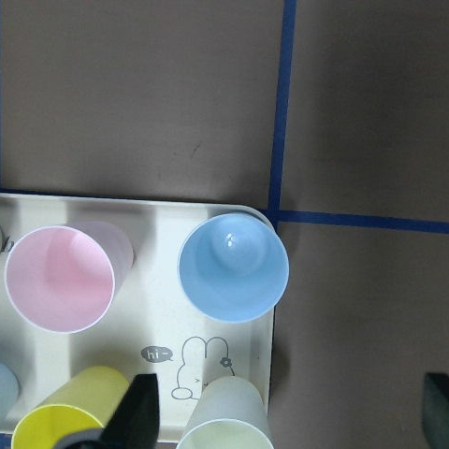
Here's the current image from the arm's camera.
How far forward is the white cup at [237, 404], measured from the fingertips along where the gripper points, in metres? Around 0.172 m
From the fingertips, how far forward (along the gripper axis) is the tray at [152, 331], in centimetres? Around 22.6 cm
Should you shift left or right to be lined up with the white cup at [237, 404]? Left
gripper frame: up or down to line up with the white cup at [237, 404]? Down
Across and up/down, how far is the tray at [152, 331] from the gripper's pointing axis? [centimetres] Left: 11.3 cm, then down: 6.4 cm
